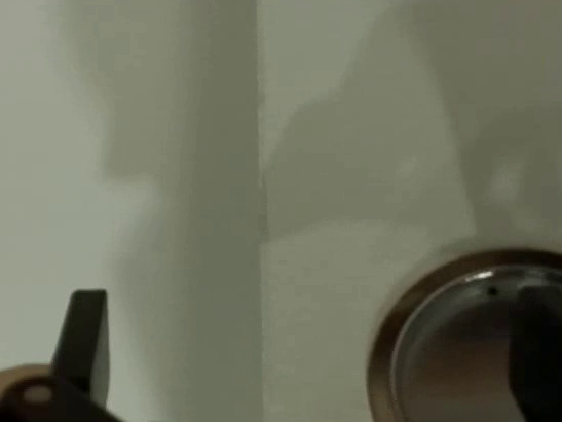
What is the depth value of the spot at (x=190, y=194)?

0.283 meters

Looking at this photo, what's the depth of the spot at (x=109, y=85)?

0.316 meters

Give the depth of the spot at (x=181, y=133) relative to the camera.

0.297 meters

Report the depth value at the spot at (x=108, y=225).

0.282 meters

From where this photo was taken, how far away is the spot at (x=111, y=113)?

0.308 meters

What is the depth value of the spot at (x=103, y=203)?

0.287 meters

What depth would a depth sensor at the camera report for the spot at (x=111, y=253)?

0.276 meters

